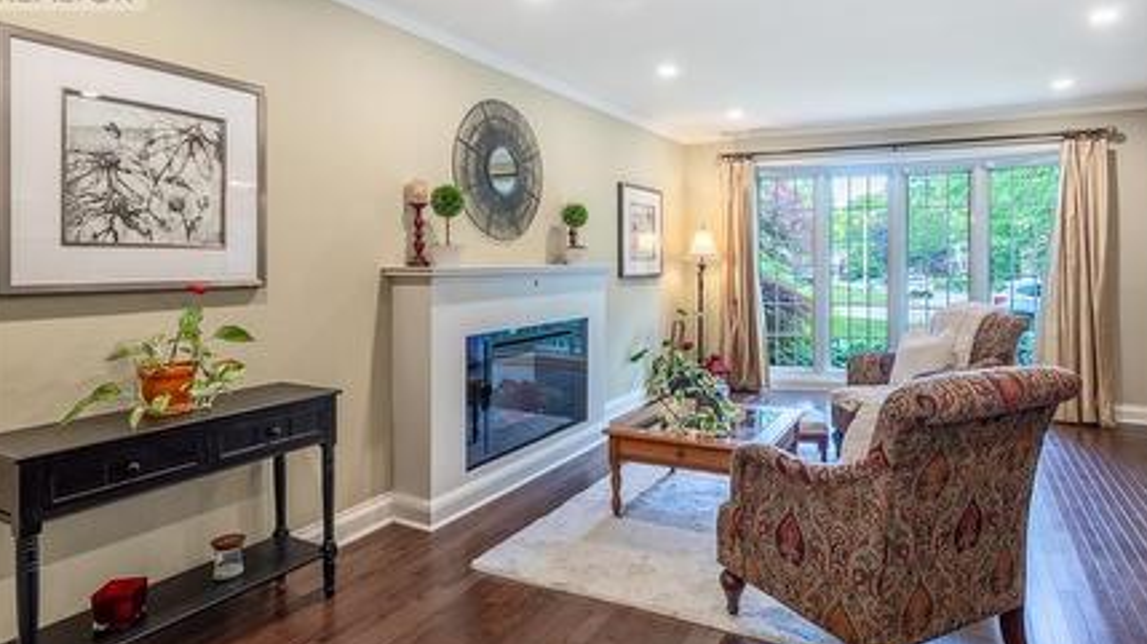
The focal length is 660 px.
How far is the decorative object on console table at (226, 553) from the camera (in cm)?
241.8
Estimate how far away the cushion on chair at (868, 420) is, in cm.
220.9
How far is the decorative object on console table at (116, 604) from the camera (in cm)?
204.9
